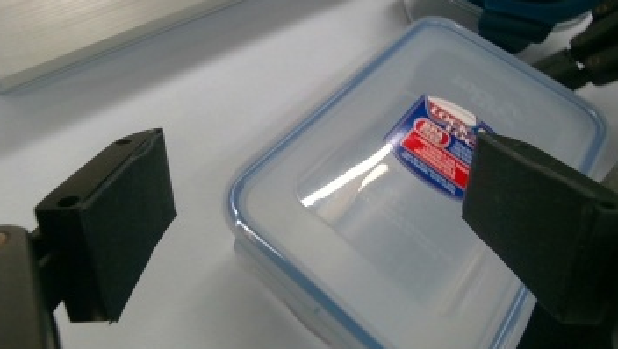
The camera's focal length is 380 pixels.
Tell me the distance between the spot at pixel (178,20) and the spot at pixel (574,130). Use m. 0.280 m
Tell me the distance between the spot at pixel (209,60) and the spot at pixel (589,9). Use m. 0.278 m
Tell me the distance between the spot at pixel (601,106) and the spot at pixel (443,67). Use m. 0.188 m
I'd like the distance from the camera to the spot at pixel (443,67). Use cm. 23.6 cm
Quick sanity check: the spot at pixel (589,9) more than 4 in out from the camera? Yes
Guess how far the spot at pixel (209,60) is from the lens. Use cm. 28.3 cm
